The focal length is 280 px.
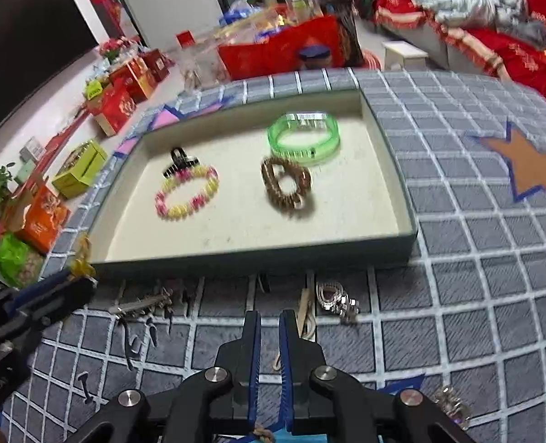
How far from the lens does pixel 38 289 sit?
116 millimetres

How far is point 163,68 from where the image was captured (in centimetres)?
248.5

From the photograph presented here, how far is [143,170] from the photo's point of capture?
341mm

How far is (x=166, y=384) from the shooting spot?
0.539 feet

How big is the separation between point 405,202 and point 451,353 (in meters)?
0.10

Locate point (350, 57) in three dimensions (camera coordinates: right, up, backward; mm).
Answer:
(256, 551, -793)

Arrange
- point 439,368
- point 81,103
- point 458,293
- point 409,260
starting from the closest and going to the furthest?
point 439,368 → point 458,293 → point 409,260 → point 81,103

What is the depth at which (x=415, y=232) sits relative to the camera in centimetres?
15.6

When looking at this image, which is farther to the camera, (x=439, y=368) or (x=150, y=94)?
(x=150, y=94)

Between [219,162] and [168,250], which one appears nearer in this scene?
[168,250]

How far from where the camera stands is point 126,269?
0.21m

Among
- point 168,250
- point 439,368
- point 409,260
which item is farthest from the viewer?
point 168,250

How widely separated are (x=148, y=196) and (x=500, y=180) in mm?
376

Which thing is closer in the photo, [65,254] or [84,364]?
[84,364]

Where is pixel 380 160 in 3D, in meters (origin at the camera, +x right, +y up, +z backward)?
(0.099, 0.058, -0.242)

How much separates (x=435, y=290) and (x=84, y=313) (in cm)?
30.5

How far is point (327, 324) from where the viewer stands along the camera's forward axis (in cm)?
17.0

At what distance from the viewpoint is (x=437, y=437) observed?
44mm

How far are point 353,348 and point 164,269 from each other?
0.15 meters

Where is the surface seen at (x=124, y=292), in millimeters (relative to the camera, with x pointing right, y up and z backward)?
(-136, -62, -224)

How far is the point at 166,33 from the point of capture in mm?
3541

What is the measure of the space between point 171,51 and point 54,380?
0.95 m

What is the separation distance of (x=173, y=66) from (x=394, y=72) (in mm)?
3176
